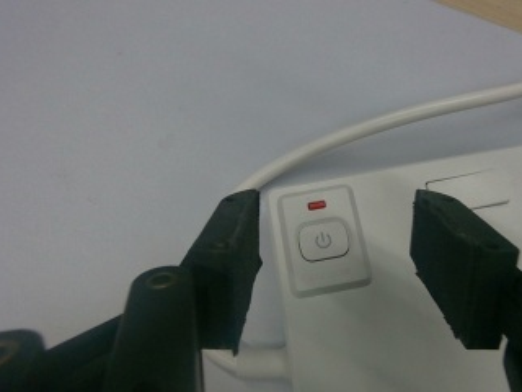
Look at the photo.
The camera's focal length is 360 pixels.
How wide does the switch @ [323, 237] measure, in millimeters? Side to side, the width of the switch @ [323, 237] is about 18 millimeters.
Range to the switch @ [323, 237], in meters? The switch @ [323, 237] sits 0.13 meters from the camera.
